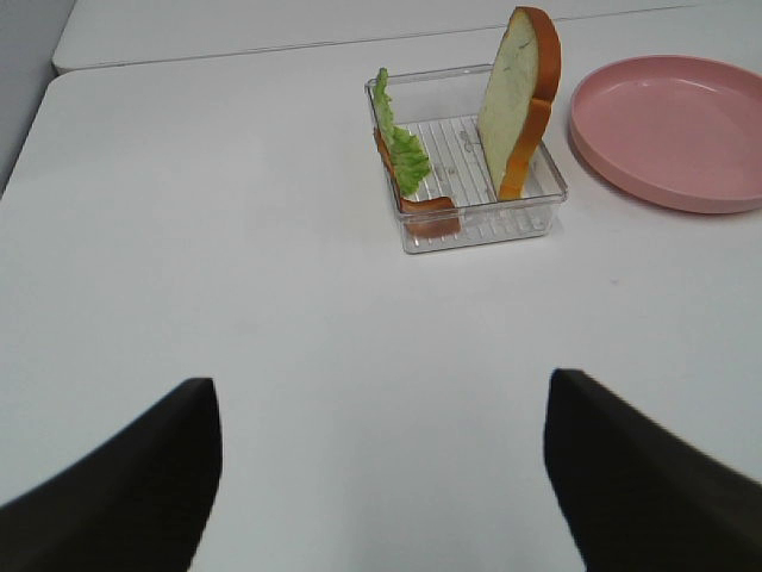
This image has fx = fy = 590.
In the image, should the lettuce near (411, 166) move up or down to reach the bread slice near (525, 76)? Answer: Up
In this photo, is the gripper on the left or the right side of the lettuce near (411, 166)? Answer: Left
Which way do we move the bread slice near (525, 76) to line it up with the gripper, right or left in the photo? Answer: Left
